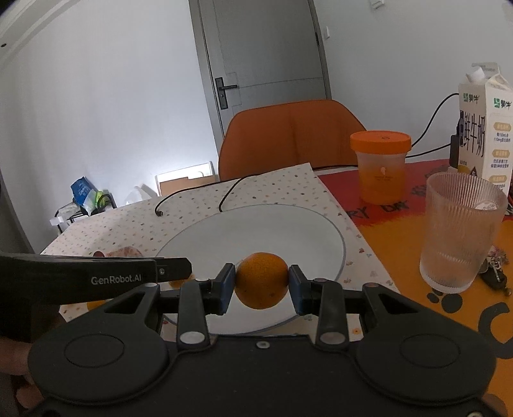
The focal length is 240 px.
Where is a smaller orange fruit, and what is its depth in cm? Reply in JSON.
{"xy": [262, 274], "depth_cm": 12.1}
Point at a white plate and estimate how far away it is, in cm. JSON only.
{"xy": [305, 239], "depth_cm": 27.2}
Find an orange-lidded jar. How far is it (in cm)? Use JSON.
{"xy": [382, 151], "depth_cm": 30.5}
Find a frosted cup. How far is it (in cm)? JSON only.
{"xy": [465, 209], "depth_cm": 13.3}
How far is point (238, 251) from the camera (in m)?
0.29
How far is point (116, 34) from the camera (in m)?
1.21
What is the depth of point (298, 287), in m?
0.10
